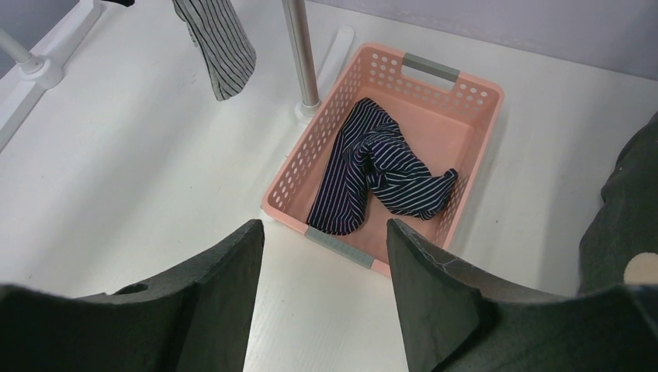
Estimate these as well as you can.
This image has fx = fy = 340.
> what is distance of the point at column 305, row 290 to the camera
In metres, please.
0.423m
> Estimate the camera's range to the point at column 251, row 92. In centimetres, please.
55.8cm
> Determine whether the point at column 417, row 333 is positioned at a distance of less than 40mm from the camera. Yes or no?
no
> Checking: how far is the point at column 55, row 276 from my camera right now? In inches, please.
17.4in
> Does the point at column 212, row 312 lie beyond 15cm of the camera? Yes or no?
no
